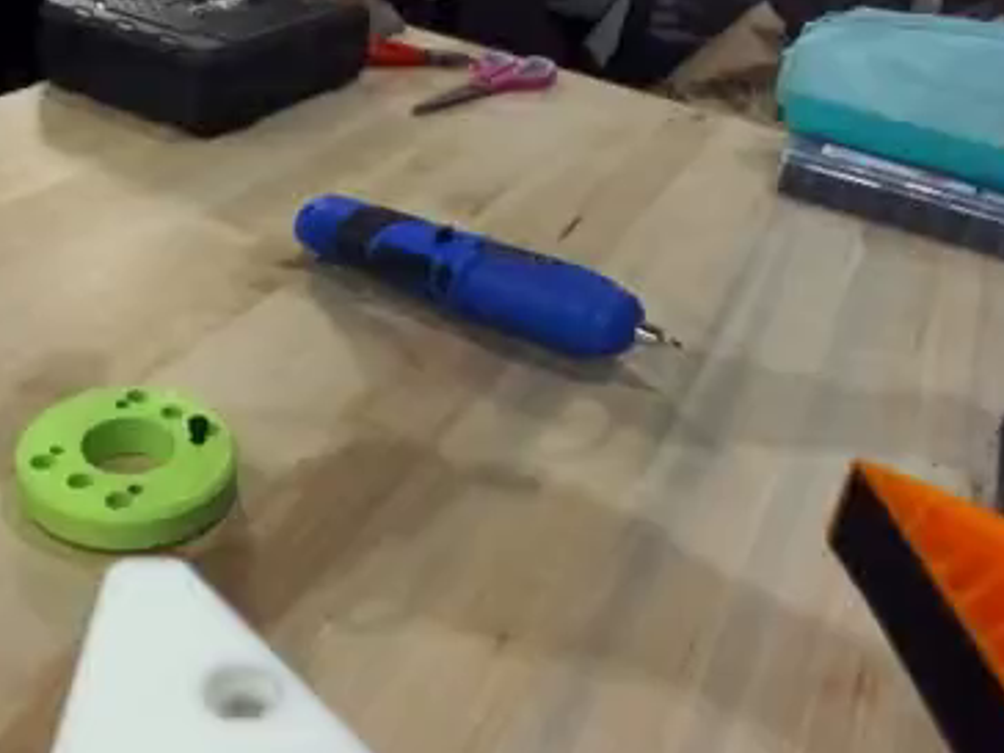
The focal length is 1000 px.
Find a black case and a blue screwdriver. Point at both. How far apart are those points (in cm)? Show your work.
Black case: pixel (202, 42), depth ~ 70.4 cm
Blue screwdriver: pixel (464, 263), depth ~ 54.0 cm
Difference in the image plane ~ 25.1 cm
Depth difference = 70.4 - 54.0 = 16.4 cm
Distance = sqrt(difference in the image plane**2 + depth difference**2) = sqrt(25.1**2 + 16.4**2) = 30.0 cm
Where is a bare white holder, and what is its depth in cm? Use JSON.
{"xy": [211, 748], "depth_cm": 12.2}
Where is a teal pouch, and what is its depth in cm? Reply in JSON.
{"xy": [933, 95], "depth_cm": 73.7}
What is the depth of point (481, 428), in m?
0.485
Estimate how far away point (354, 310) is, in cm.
55.9
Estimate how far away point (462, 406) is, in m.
0.498
